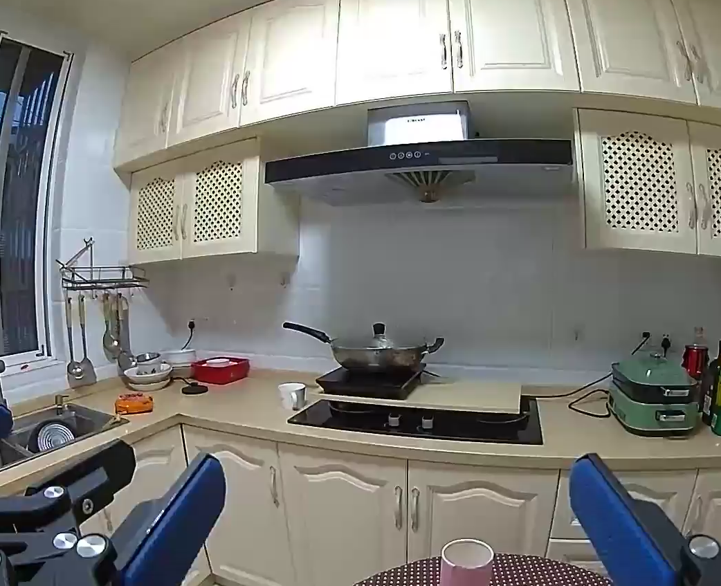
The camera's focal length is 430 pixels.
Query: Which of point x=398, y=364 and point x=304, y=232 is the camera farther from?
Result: Point x=304, y=232
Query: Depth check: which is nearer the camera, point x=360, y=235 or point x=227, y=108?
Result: Point x=227, y=108
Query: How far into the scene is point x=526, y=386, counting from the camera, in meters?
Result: 1.42m
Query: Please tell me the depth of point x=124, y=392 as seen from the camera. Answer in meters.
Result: 1.46m
